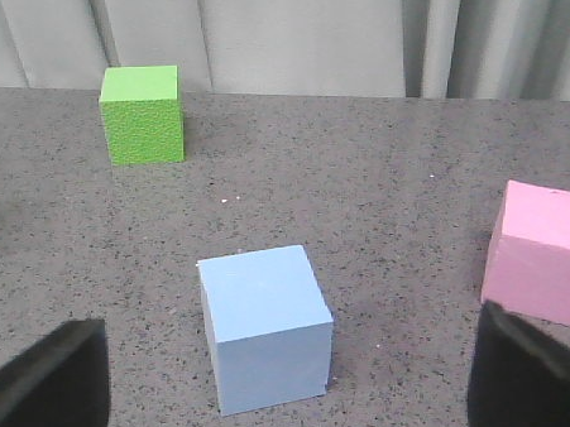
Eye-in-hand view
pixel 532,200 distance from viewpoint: 15 inches
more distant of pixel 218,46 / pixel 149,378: pixel 218,46
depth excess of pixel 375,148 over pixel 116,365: 8 inches
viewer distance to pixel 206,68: 24 inches
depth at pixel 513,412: 4 inches
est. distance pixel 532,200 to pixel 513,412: 13 inches
